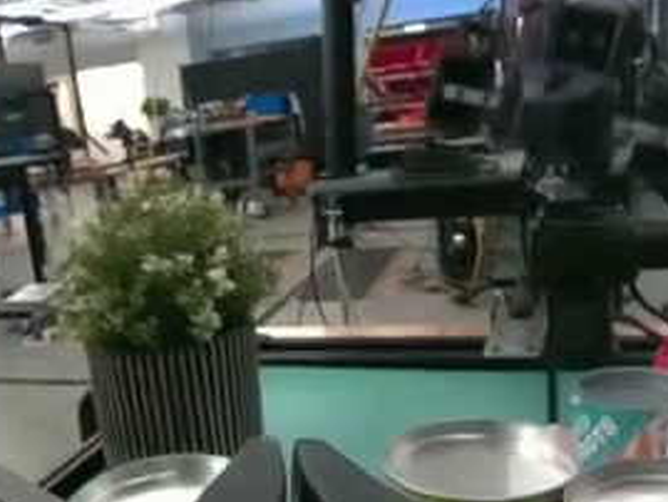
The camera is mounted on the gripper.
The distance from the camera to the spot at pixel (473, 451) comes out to 0.305 metres.
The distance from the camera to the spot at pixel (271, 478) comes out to 0.089 metres.
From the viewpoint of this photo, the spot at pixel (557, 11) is 0.616 metres away.
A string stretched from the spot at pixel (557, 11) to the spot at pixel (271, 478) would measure 0.583 metres.
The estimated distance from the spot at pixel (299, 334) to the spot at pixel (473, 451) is 0.619 metres.
